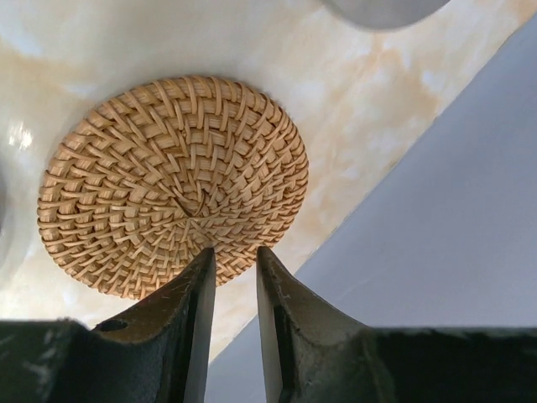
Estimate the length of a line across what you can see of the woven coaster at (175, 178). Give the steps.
True size ≈ 9.5 cm
Edge pixels: (38, 208), (307, 162)
Size in the image = √((307 − 38)² + (208 − 162)²) = 273 px
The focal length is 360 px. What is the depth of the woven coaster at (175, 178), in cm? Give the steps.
Distance = focal length × true size / size in the image = 360 × 9.5 / 273 = 12.5 cm
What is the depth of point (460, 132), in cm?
18.7
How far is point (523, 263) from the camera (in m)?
0.17
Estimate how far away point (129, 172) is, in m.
0.12
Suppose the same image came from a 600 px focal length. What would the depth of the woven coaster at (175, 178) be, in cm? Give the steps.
Distance = focal length × true size / size in the image = 600 × 9.5 / 273 = 20.9 cm
